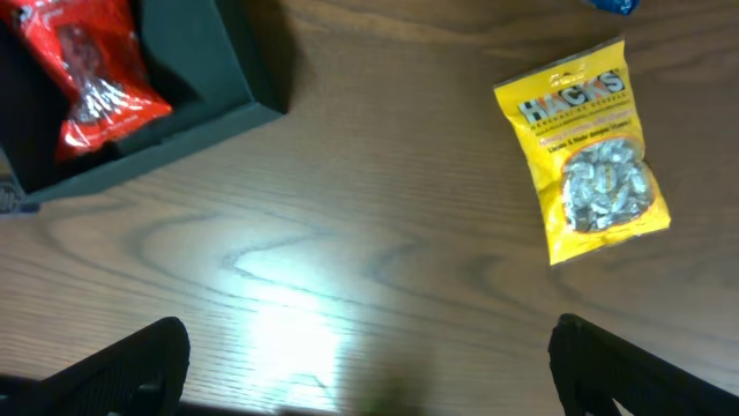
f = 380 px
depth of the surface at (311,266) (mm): 363
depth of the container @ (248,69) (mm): 283
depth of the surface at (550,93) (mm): 318
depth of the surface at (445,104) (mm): 340
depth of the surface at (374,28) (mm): 334
